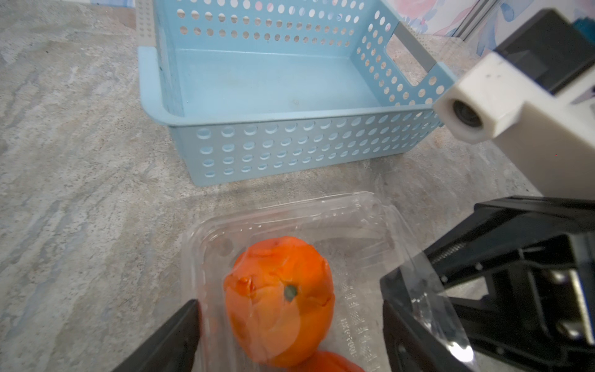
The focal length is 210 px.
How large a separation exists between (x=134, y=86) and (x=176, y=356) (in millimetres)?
253

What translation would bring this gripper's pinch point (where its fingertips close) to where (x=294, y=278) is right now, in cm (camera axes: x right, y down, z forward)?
(0.0, -0.7, 1.2)

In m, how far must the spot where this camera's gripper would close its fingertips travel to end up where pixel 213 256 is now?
0.096

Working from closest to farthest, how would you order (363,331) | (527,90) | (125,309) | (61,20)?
1. (527,90)
2. (125,309)
3. (363,331)
4. (61,20)

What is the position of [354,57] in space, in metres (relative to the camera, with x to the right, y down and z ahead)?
(0.101, -0.205, 0.347)

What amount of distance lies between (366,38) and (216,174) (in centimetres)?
31.2

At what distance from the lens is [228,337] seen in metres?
0.144

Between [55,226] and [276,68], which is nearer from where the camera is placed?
[55,226]

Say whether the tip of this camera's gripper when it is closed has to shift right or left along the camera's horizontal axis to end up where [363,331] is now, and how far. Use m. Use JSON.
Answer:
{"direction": "right", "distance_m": 0.056}

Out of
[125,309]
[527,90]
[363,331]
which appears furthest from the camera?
[363,331]

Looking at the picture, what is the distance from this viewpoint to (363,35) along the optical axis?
32.4 centimetres

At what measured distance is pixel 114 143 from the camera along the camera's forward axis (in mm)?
189

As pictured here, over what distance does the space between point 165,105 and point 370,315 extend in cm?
20.9

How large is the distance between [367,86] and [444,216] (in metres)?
0.210

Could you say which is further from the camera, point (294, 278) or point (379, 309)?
point (379, 309)

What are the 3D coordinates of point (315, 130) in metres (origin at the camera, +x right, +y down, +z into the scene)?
(0.017, -0.043, 0.167)

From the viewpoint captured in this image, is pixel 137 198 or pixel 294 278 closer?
pixel 294 278

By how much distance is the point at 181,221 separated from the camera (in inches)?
6.78

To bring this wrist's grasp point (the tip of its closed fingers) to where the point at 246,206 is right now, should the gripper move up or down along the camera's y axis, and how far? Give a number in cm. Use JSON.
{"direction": "up", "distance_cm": 3.5}

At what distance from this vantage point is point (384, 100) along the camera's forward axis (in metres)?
0.308

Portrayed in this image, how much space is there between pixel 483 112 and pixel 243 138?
0.130 metres

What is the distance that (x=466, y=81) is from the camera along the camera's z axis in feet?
0.303

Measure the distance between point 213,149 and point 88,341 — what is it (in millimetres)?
134

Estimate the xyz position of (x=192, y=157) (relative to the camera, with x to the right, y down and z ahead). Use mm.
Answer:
(-72, -20, 148)

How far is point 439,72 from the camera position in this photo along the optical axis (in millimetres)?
239

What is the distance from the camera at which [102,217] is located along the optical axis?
16.0 cm

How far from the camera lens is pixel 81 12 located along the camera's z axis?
255mm
